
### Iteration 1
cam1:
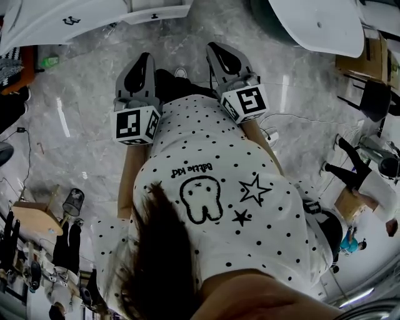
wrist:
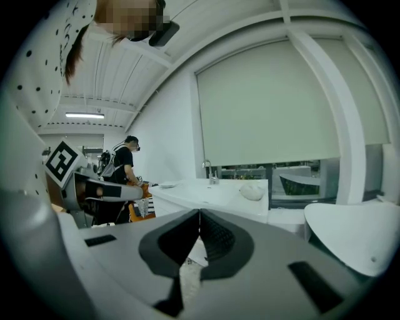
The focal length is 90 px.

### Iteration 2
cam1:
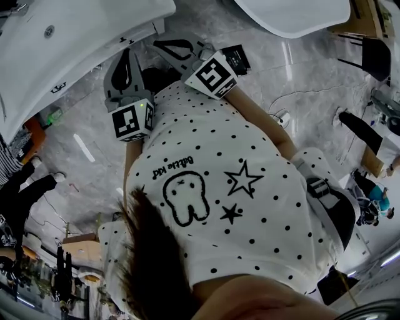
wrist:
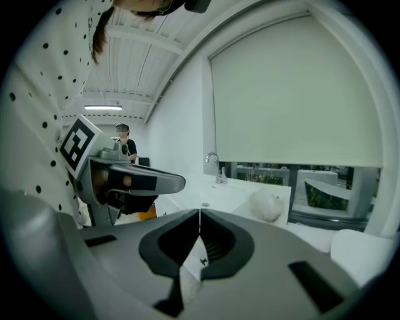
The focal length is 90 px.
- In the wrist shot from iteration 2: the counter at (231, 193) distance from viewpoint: 22 in.
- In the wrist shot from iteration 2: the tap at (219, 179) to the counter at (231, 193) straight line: 8 in.
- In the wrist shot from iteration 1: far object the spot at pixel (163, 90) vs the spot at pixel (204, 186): The spot at pixel (163, 90).
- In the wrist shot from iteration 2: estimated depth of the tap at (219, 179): 30 in.
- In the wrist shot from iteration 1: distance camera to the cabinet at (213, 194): 27 in.
